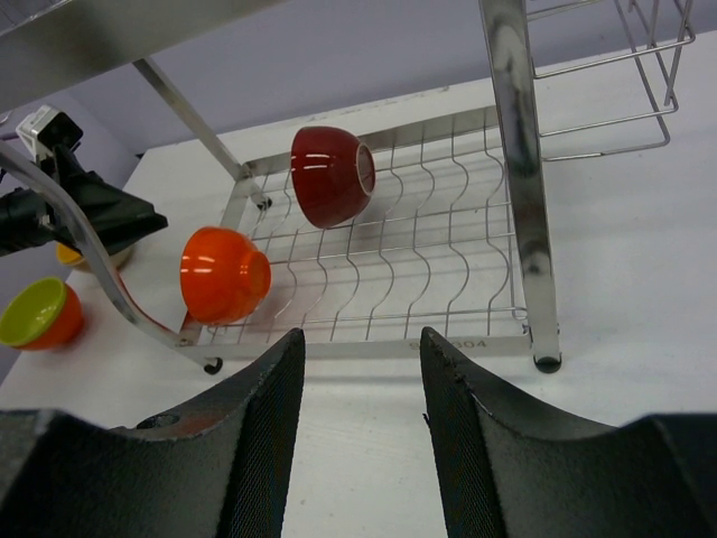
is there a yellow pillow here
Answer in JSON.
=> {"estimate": false}
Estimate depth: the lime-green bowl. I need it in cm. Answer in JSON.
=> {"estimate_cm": 67.8}
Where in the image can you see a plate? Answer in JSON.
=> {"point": null}
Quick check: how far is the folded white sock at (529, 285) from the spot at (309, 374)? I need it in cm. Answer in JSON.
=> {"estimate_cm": null}
